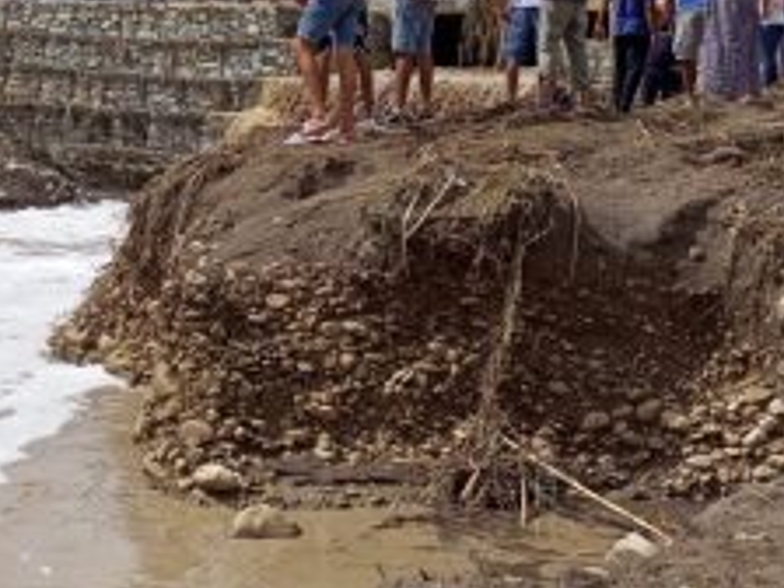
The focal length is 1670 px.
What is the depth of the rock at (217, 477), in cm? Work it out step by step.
Edge pixels: (193, 470), (242, 492)
Physical size ≈ 21.3 cm
Apparent size = √((242 - 193)² + (492 - 470)²) = 54 px
Distance from the camera = focal length · physical size / apparent size = 1670 · 21.3 / 54 = 658.7 cm
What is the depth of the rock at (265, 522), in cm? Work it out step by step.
Edge pixels: (230, 527), (301, 527)
Physical size ≈ 25.6 cm
Apparent size = 301 - 230 = 71 px
Distance from the camera = focal length · physical size / apparent size = 1670 · 25.6 / 71 = 602.1 cm
